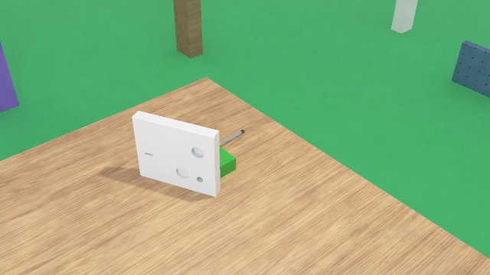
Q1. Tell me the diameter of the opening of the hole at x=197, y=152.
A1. 2.7cm

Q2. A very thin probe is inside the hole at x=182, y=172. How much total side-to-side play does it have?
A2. 2.9cm

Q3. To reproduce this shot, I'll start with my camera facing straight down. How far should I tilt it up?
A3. 53°

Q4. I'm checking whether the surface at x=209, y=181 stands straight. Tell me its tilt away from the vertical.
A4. 0°

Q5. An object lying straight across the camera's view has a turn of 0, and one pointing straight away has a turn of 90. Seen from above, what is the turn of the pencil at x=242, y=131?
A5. 45°

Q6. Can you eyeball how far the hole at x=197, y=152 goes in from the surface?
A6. 1.1cm

